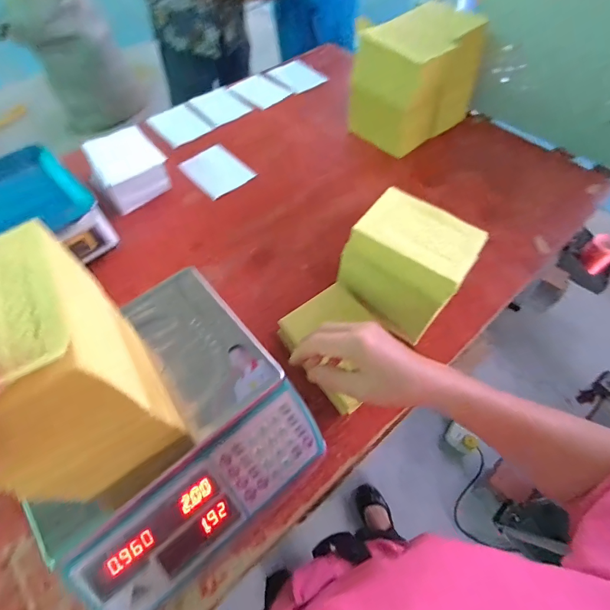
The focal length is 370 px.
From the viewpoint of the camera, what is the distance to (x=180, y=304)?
509 mm

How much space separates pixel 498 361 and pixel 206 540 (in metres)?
1.417

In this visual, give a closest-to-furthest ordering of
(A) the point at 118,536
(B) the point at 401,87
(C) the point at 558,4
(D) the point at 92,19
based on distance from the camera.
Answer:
(A) the point at 118,536 < (B) the point at 401,87 < (C) the point at 558,4 < (D) the point at 92,19

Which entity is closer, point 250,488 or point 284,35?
point 250,488

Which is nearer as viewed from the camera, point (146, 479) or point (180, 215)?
point (146, 479)

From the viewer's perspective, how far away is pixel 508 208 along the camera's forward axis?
74.4 centimetres

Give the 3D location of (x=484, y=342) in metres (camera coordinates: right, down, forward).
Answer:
(0.748, 0.152, 1.543)

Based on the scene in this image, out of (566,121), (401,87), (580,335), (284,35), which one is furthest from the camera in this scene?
(284,35)

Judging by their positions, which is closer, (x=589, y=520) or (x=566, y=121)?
(x=589, y=520)

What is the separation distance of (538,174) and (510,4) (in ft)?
2.112

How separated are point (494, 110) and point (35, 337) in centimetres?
152.2

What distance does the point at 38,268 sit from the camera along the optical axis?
0.287 m

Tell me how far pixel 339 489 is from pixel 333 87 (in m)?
1.222

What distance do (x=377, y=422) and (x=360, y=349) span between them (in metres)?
0.226

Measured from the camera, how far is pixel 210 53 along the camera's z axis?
1326 mm

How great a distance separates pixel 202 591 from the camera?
17.25 inches

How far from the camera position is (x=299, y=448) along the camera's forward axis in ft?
1.546

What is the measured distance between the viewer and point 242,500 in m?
0.442

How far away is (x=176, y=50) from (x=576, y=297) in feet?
6.038

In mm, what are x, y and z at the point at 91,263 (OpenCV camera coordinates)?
(-370, -72, 631)

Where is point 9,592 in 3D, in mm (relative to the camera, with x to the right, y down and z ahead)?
(-337, 326, 434)

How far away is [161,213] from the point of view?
735mm

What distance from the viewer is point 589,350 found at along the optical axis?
139.3 cm
